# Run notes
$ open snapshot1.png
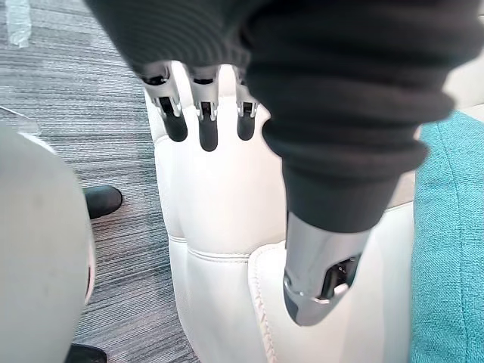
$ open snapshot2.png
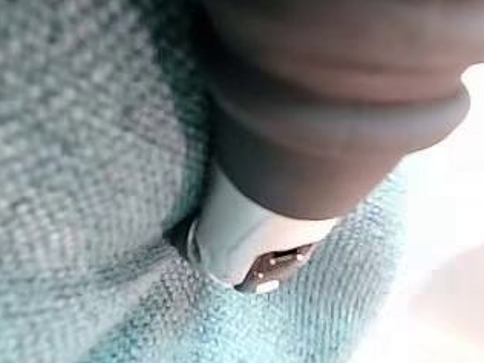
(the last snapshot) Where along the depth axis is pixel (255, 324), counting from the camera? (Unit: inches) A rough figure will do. Roughly 4 inches.
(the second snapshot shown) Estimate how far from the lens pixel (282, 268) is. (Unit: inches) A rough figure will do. Roughly 4 inches.
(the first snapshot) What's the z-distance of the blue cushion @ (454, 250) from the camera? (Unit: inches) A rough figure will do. Roughly 9 inches.
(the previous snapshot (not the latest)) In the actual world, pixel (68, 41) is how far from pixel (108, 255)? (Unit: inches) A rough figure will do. Roughly 20 inches.
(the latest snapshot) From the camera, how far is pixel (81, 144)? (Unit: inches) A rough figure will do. Roughly 3 inches.
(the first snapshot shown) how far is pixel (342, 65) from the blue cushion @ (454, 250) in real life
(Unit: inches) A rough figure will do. Roughly 11 inches.
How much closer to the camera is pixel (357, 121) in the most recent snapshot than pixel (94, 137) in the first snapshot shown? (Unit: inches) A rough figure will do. 19 inches.
